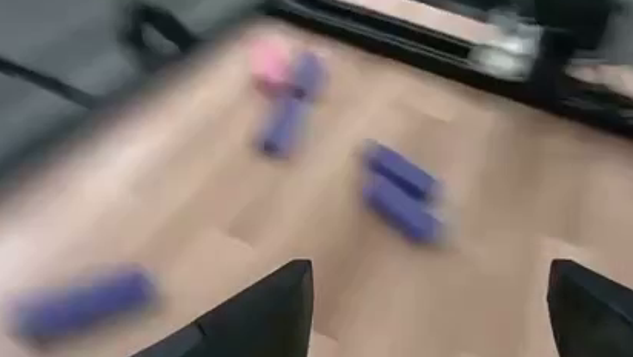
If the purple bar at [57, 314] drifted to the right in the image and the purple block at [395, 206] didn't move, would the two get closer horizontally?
yes
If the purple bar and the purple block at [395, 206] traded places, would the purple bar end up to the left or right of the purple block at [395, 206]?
right
